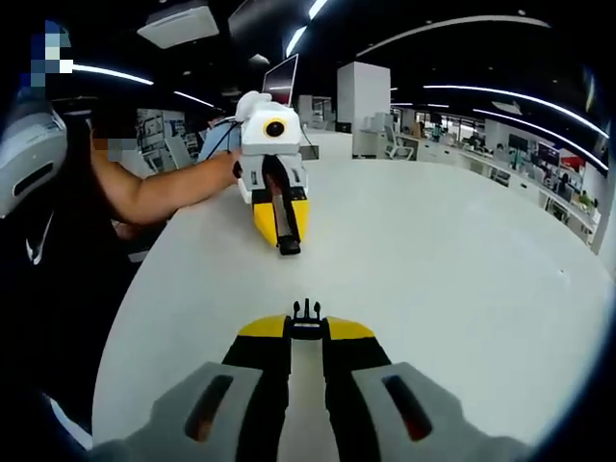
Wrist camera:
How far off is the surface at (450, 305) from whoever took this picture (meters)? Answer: 0.138 m
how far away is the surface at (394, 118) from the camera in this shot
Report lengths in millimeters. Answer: 3265 mm
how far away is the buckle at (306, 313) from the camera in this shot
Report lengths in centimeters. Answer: 13.8 cm
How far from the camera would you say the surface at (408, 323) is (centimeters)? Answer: 13.0 cm
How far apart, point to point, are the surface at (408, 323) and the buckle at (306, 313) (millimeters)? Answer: 80 mm
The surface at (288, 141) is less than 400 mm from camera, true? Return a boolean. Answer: true
